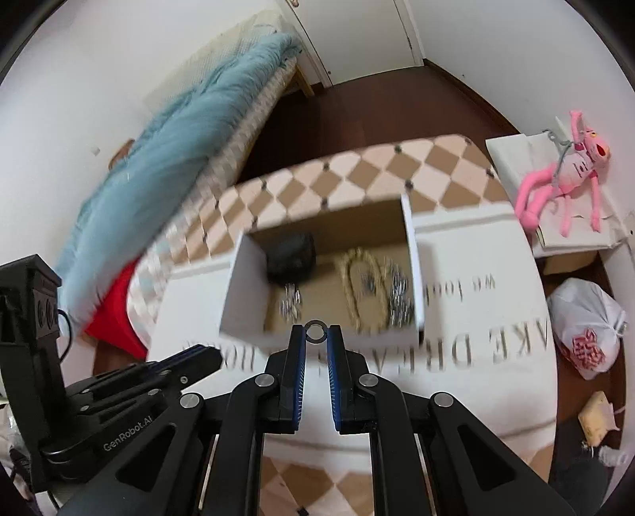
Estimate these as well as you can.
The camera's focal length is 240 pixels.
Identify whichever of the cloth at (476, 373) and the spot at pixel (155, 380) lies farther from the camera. The cloth at (476, 373)
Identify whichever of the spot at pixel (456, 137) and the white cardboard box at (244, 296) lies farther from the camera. The spot at pixel (456, 137)
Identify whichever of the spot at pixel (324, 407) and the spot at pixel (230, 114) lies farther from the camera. The spot at pixel (230, 114)
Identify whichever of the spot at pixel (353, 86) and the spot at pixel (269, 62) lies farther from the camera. The spot at pixel (353, 86)
